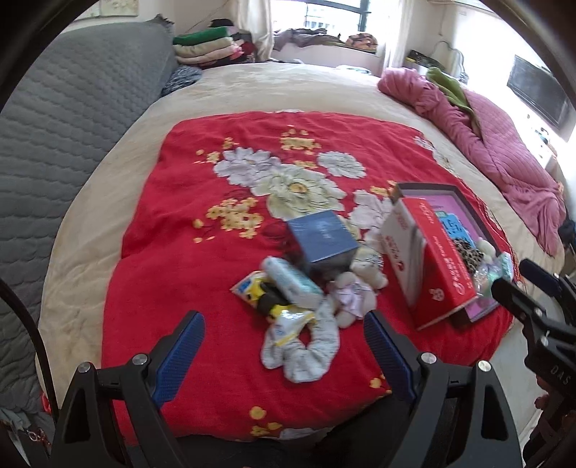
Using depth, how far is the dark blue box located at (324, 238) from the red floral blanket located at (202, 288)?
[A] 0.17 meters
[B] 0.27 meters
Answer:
A
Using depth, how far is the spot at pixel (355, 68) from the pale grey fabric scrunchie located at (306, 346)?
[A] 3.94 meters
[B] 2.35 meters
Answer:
B
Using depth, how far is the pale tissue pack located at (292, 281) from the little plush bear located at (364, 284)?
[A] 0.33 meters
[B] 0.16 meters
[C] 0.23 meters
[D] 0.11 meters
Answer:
D
